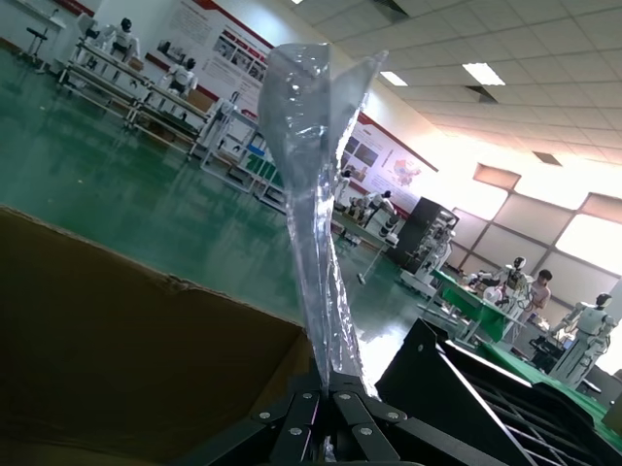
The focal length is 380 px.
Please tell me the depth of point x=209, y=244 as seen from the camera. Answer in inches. 126.3 inches
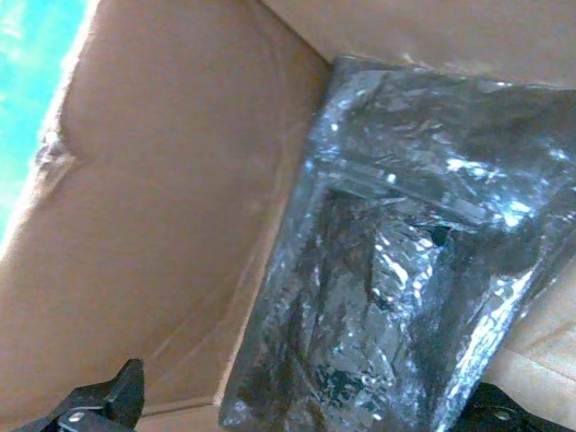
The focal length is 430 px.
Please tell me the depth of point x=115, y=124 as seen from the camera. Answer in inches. 6.7 inches
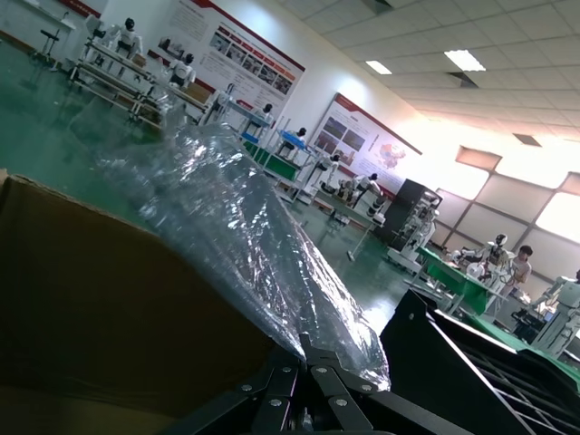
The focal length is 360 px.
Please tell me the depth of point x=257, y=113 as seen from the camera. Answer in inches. 269.6 inches
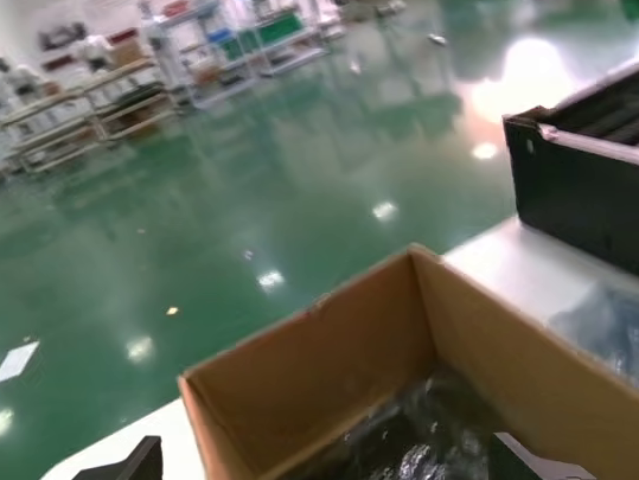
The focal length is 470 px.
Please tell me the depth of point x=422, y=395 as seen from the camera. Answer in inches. 18.7 inches
